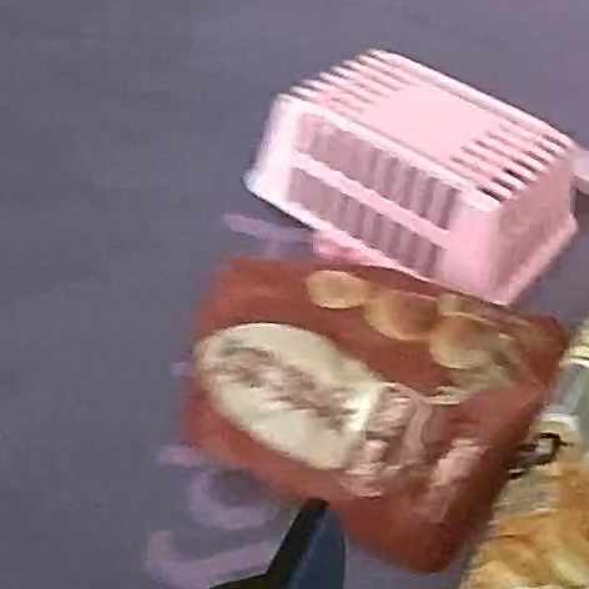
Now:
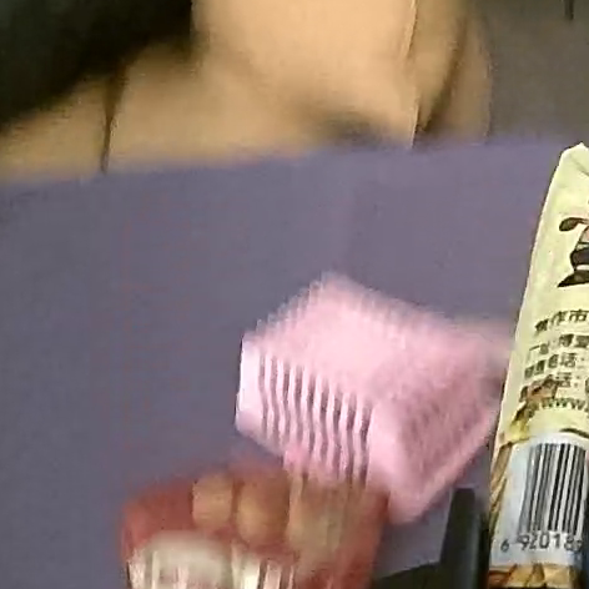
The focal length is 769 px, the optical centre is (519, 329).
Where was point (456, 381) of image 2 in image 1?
[543, 181]
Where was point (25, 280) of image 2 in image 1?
[12, 9]
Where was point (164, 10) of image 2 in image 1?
out of view
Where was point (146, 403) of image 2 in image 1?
[139, 151]
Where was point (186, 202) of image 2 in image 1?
out of view
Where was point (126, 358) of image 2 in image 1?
[121, 101]
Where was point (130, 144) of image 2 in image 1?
out of view
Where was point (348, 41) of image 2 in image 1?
out of view
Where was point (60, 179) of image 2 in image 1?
out of view
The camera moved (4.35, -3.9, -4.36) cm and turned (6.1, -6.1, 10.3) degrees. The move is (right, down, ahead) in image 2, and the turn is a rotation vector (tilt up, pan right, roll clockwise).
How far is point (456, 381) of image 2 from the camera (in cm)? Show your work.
In image 1: (543, 181)
Lens distortion: small
With the camera's turn undone = (543, 181) rotated by (-6.1, 6.1, -10.3) degrees = (605, 254)
Disparity in x = 605 - 456 = 149 px
Pixels from centre = 605 - 519 = 86 px
Depth = (focal length * move right - pixels from centre * move ahead) / disparity = (769 * 4.35 - 86 * (-4.36)) / 149 = (3345.15 - (-374.96)) / 149 = 3720.11 / 149 = 25.0 cm
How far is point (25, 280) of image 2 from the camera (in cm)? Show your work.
In image 1: (12, 9)
Lens distortion: too large to triangulate
Depth ~ 29.9 cm
